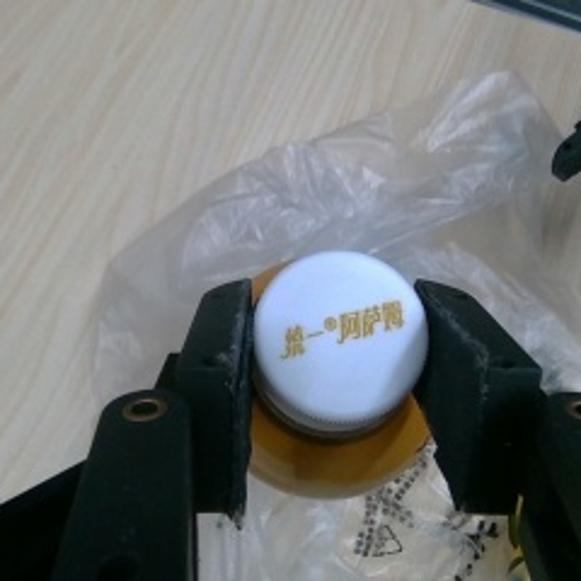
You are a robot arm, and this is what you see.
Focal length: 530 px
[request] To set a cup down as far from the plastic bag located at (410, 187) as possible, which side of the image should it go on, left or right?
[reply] Left.
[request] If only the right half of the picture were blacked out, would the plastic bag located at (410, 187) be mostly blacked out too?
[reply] Yes.
